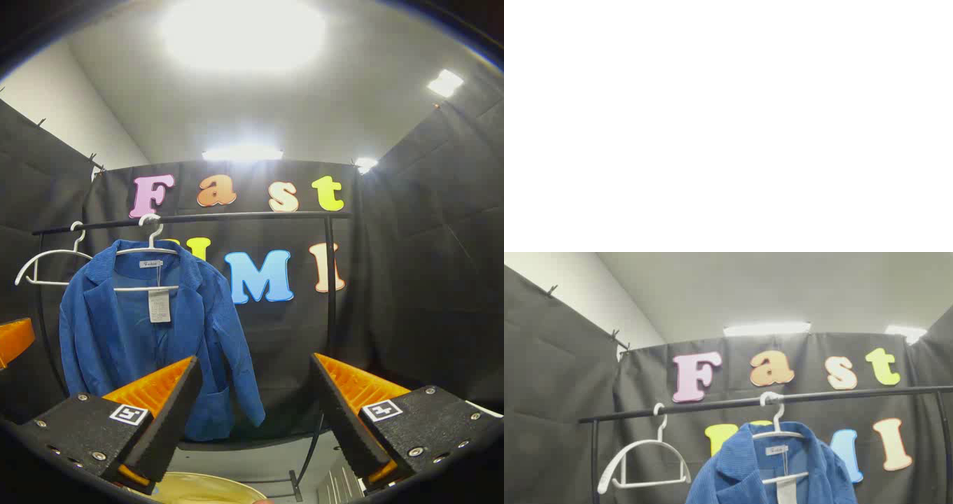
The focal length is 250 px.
Q: Say the depth of the spot at pixel column 898, row 455. In meters, please.
A: 0.89 meters
Q: how far away is the spot at pixel column 875, row 488 from the camera in this shot
In meters, please.
A: 0.84 meters
Q: How far apart, point to point, are the spot at pixel column 898, row 455 and the spot at pixel column 601, row 290? In meters, please.
A: 2.64 meters
Q: Which is further off, the spot at pixel column 832, row 483 or the spot at pixel column 643, row 290?
A: the spot at pixel column 643, row 290
Q: What's the difference between how far the spot at pixel column 614, row 287 is and how far the spot at pixel column 591, row 346 is from the camera? In meters, please.
A: 1.00 meters
Q: Is the spot at pixel column 601, row 290 more distant from the camera than 3 meters?
A: no
